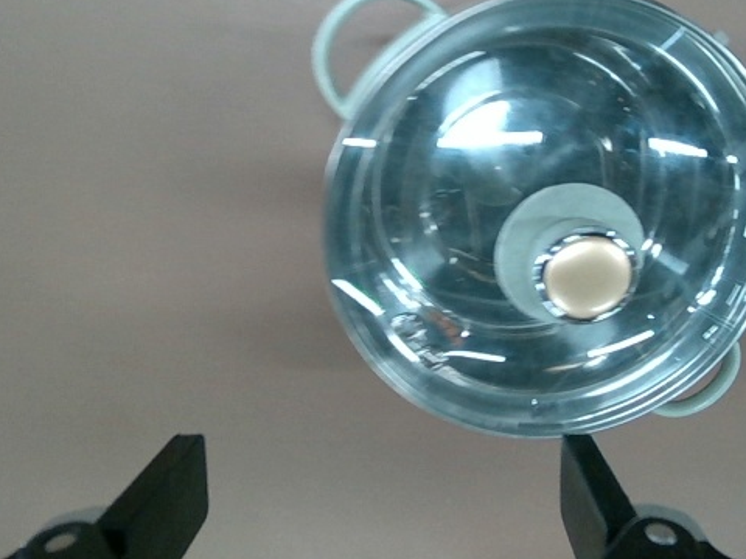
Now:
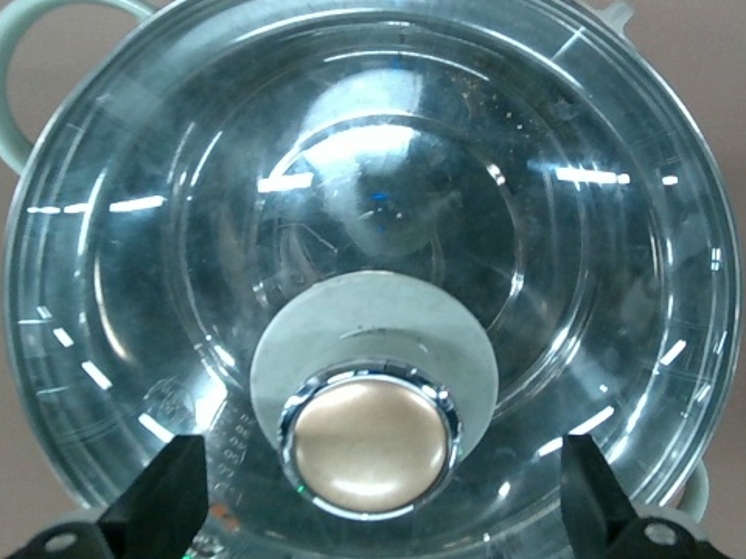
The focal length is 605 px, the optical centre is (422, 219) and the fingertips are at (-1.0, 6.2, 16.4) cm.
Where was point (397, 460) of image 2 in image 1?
[605, 286]
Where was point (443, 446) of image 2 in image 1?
[629, 280]
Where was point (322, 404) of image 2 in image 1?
[565, 252]
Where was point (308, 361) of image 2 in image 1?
[541, 232]
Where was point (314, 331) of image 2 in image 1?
[545, 215]
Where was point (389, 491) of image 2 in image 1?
[599, 304]
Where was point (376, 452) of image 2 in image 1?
[593, 281]
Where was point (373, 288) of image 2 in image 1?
[583, 192]
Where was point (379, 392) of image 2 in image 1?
[598, 247]
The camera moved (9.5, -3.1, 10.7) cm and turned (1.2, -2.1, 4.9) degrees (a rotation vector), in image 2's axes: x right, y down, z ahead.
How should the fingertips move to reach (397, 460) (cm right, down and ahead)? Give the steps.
Same point in image 1: (605, 286)
Lens distortion: small
With the camera's turn undone = (605, 286) rotated by (-1.2, 2.1, -4.9) degrees = (636, 283)
Parallax in x = 636 − 397 = 239 px
Pixels from centre = 636 − 422 = 214 px
Depth = (focal length × move right − pixels from centre × move ahead) / parallax = (605 × 9.5 − 214 × 10.7) / 239 = (5747.5 − 2289.8) / 239 = 3457.7 / 239 = 14.5 cm
Right of the camera = (x − centre x) × depth / focal length = (397 − 422) × 14.5 / 605 = -0.6 cm
Down from the camera = (y − centre y) × depth / focal length = (460 − 219) × 14.5 / 605 = 5.8 cm
Offset = (right, down, depth) − fingertips = (-0.6, 5.8, 14.5) − (-1.0, 6.2, 16.4) = (0.4, -0.4, -1.9) cm
Between the fingers? yes
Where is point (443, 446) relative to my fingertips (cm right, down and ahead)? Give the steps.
Same point in image 1: (629, 280)
Lens distortion: small
With the camera's turn undone = (629, 280) rotated by (-1.2, 2.1, -4.9) degrees = (660, 275)
Parallax in x = 660 − 443 = 217 px
Pixels from centre = 660 − 422 = 238 px
Depth = (focal length × move right − pixels from centre × move ahead) / parallax = (605 × 9.5 − 238 × 10.7) / 217 = (5747.5 − 2546.6) / 217 = 3200.9 / 217 = 14.8 cm
Right of the camera = (x − centre x) × depth / focal length = (443 − 422) × 14.8 / 605 = 0.5 cm
Down from the camera = (y − centre y) × depth / focal length = (446 − 219) × 14.8 / 605 = 5.6 cm
Offset = (right, down, depth) − fingertips = (0.5, 5.6, 14.8) − (-1.0, 6.2, 16.4) = (1.5, -0.6, -1.6) cm
Between the fingers? yes
